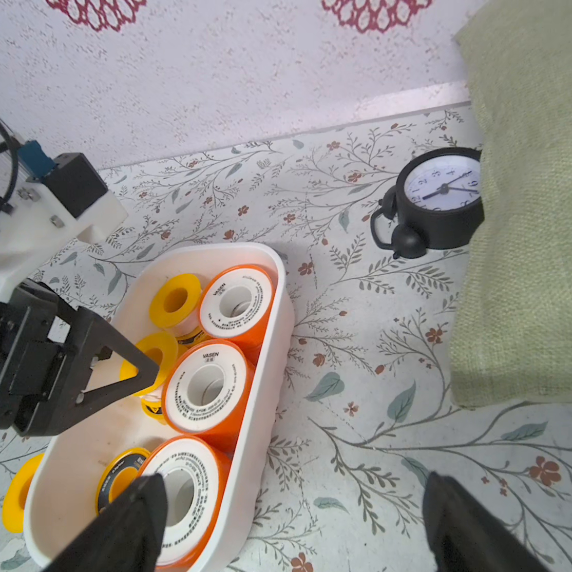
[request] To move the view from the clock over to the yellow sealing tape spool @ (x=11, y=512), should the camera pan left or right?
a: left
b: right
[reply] a
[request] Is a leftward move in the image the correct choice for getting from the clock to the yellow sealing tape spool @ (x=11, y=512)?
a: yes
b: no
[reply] a
